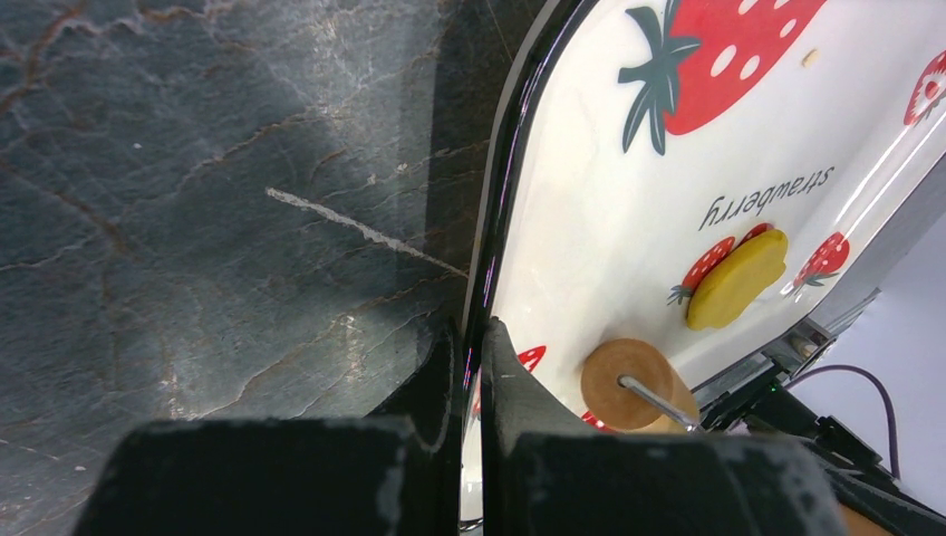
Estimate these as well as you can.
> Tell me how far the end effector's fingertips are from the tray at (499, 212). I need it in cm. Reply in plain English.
5 centimeters in a straight line.
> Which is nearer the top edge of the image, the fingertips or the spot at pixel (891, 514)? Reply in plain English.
The fingertips are closer to the top edge than the spot at pixel (891, 514).
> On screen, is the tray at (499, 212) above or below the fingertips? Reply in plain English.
The tray at (499, 212) appears above the fingertips in the camera image.
